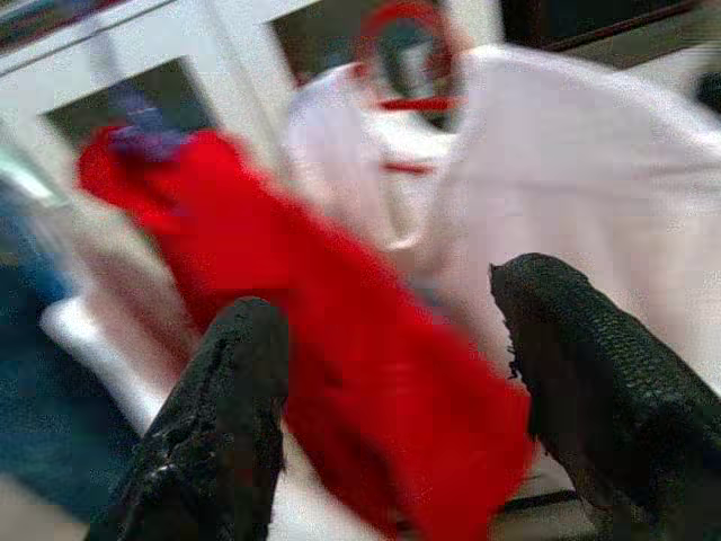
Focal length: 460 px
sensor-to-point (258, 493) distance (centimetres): 6.9
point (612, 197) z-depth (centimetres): 23.0
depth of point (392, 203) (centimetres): 32.4
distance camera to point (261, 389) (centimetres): 7.7
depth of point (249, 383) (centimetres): 7.4
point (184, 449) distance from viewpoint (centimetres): 5.9
